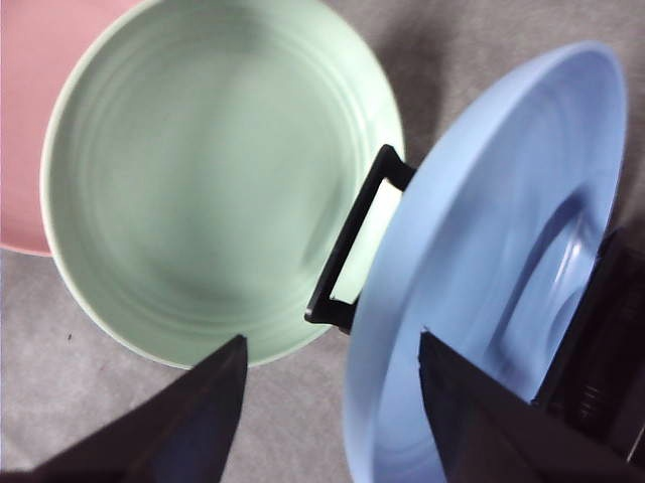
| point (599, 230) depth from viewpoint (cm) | 24.0 |
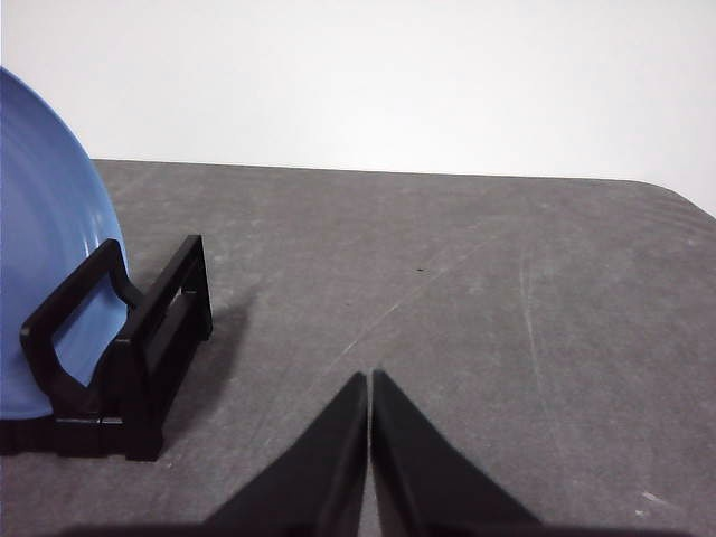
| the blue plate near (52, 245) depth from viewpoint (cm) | 32.8 |
